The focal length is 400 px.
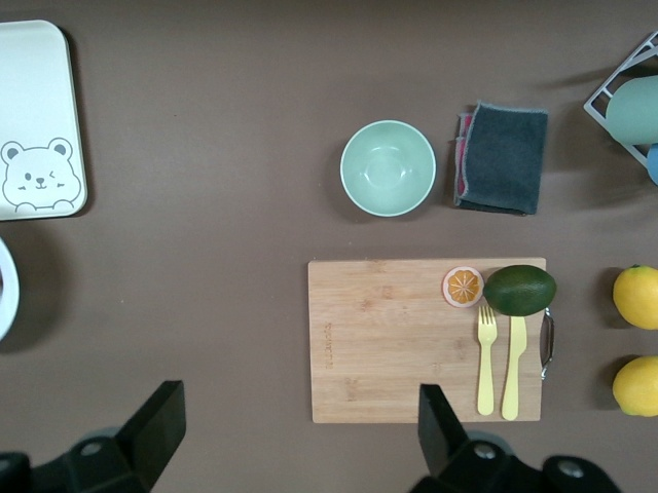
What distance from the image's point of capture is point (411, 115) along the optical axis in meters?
0.55

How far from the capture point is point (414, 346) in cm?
56.2

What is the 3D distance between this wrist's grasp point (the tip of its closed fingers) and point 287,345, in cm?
43.2

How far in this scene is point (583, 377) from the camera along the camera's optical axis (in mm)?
573

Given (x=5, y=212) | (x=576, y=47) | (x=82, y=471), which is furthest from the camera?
(x=5, y=212)

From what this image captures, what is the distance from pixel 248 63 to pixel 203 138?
121mm

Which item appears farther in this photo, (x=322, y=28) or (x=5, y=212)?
(x=5, y=212)

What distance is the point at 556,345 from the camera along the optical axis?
56.9 cm

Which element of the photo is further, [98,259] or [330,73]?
[98,259]

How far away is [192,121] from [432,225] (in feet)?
1.20

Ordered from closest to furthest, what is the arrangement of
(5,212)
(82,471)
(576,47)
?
(82,471) < (576,47) < (5,212)

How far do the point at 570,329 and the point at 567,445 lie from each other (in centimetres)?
17.7

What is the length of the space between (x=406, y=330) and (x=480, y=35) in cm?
41.5

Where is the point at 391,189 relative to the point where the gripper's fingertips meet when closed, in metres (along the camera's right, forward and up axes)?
(0.092, 0.378, 0.140)

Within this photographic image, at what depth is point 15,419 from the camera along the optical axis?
610 mm

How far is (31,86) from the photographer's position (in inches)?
21.88

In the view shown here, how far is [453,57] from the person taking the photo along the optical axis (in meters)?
0.54

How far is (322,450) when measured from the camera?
59.8 cm

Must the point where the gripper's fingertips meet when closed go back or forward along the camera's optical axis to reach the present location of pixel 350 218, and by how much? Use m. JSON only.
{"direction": "forward", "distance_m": 0.399}

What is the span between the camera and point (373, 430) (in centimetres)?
59.2

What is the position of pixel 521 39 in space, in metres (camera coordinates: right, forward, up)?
(0.256, 0.531, 0.282)

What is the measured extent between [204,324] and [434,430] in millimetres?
515

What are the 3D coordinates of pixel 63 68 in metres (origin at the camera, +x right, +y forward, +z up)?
(-0.374, 0.549, 0.251)

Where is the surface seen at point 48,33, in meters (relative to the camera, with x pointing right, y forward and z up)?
(-0.390, 0.544, 0.297)

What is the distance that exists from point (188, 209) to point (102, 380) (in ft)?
0.97

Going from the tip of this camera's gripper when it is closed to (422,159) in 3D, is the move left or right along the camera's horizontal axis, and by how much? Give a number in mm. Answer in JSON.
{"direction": "right", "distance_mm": 127}

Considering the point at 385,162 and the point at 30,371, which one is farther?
the point at 30,371
